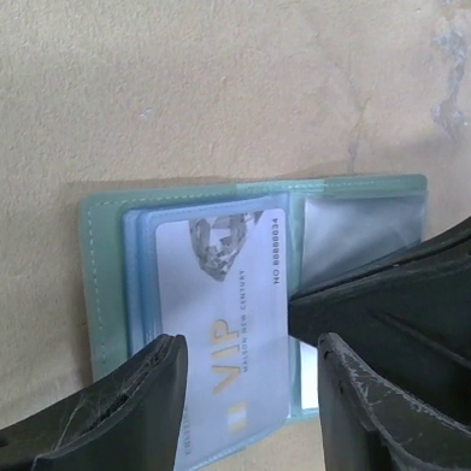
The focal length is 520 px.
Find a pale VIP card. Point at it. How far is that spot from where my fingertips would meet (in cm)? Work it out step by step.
Where the fingertips would meet: pixel (250, 347), depth ≈ 14.8 cm
Pale VIP card: pixel (222, 263), depth ≈ 17.7 cm
Ahead = object depth - fingertip depth = 17.7 - 14.8 = 2.9 cm
Right of the fingertips ≈ -1.1 cm
Down from the fingertips ≈ -2.4 cm
Total distance = √(ahead² + right² + down²) = √(2.9² + (-1.1)² + (-2.4)²) = 3.9 cm
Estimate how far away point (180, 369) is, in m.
0.13
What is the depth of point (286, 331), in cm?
20.0
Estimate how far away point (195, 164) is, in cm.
18.0
